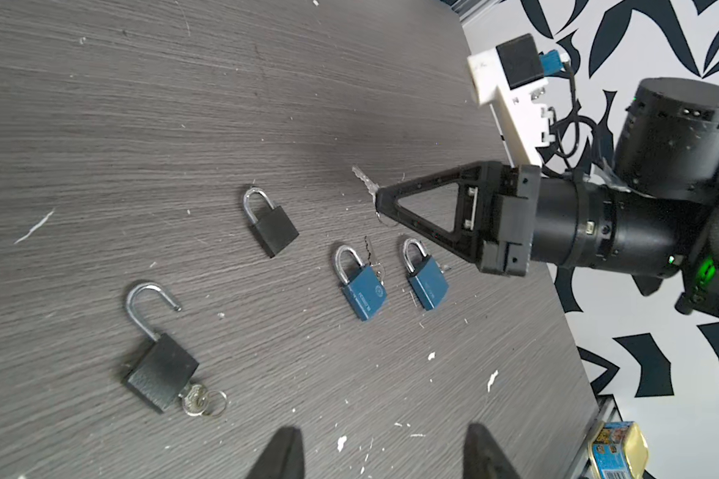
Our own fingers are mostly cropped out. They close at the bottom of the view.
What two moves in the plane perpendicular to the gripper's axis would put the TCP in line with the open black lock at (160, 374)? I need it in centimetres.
Move the gripper 12.2 centimetres left and 9.2 centimetres down.
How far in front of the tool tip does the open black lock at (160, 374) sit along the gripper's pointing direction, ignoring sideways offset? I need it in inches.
4.4 inches along the approach axis.
